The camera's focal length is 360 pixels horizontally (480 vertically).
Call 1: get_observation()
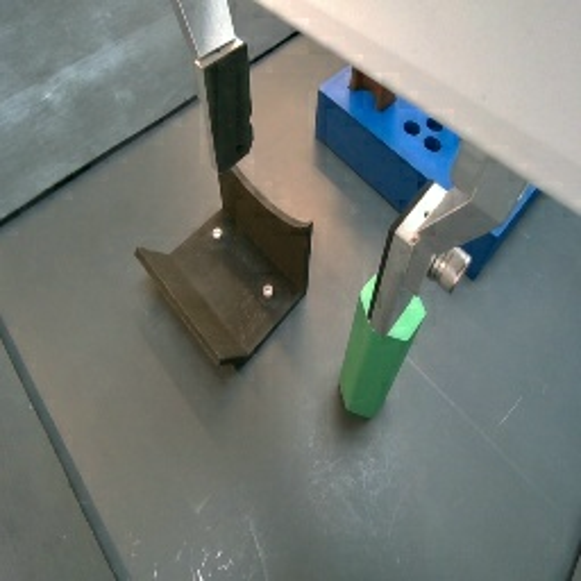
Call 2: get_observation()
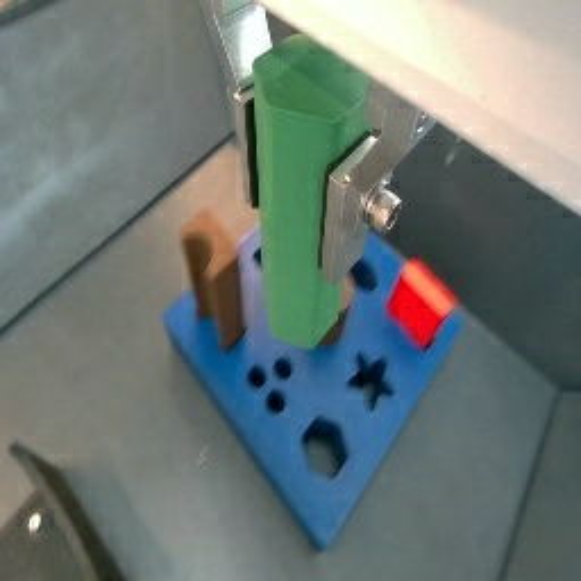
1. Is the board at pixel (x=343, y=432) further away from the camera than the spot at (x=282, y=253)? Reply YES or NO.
YES
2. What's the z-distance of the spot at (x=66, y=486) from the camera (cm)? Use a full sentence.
The spot at (x=66, y=486) is at a depth of 33.2 cm.
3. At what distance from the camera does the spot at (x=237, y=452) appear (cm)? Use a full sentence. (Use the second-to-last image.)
The camera depth at the spot at (x=237, y=452) is 27.8 cm.
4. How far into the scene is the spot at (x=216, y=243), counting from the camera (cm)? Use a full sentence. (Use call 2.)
The spot at (x=216, y=243) lies at roughly 28.1 cm from the camera.
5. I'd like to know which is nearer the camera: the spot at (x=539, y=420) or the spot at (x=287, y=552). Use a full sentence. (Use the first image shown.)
Measured from the camera, the closer of the spot at (x=539, y=420) and the spot at (x=287, y=552) is the spot at (x=287, y=552).
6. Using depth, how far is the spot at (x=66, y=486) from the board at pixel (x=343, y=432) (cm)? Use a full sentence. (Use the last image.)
The distance separating the spot at (x=66, y=486) and the board at pixel (x=343, y=432) is roughly 26.4 cm.
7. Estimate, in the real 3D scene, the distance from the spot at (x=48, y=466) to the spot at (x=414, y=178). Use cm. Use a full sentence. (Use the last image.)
The spot at (x=48, y=466) and the spot at (x=414, y=178) sit about 44.7 cm from each other.
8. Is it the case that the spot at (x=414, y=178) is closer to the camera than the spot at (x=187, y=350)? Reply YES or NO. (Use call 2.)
NO
